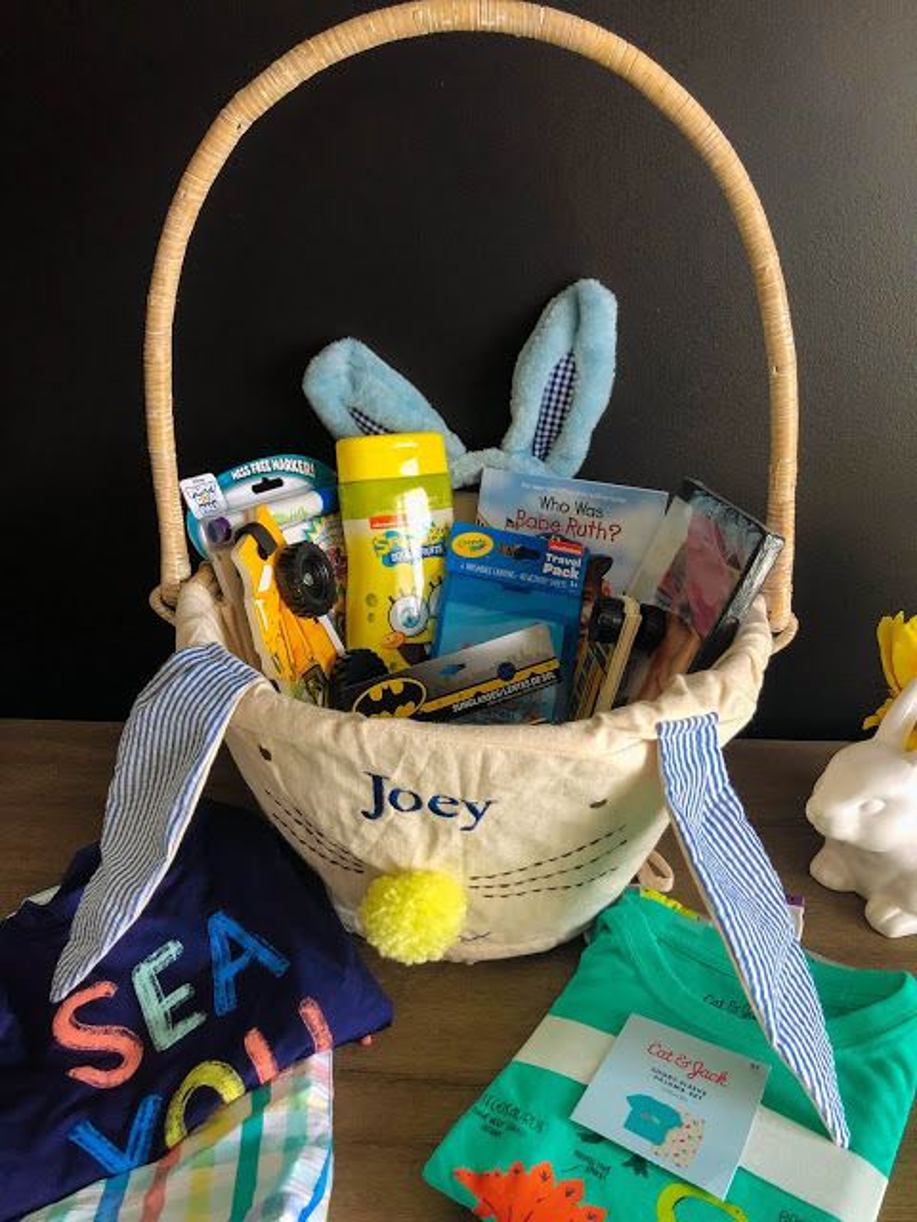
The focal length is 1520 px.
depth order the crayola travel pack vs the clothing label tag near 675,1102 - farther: The crayola travel pack.
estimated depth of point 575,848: 32.1 in.
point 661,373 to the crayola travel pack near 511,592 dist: 7.3 in.
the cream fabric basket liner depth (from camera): 30.4 in.
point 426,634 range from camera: 39.5 in.
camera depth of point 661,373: 40.2 in.
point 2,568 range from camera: 44.2 in.
